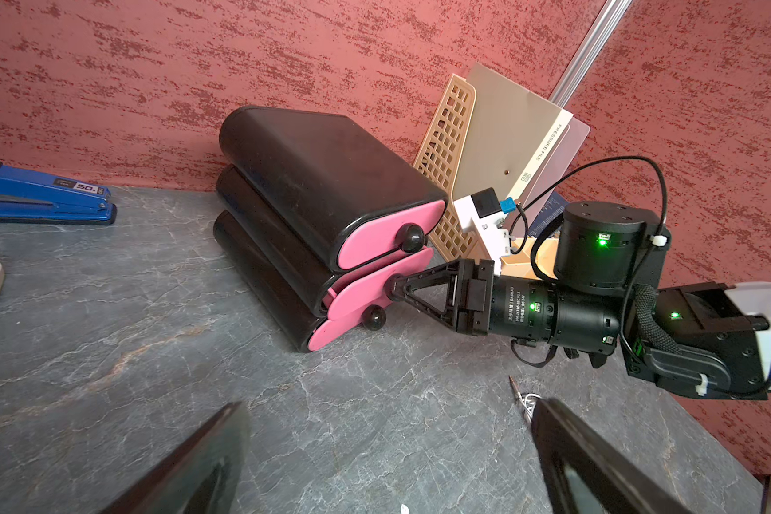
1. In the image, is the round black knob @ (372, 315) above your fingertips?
yes
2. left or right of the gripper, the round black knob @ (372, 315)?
left
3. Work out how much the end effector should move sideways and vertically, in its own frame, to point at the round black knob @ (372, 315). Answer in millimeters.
23 mm left, then 152 mm down
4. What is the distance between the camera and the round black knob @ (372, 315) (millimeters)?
about 372 mm
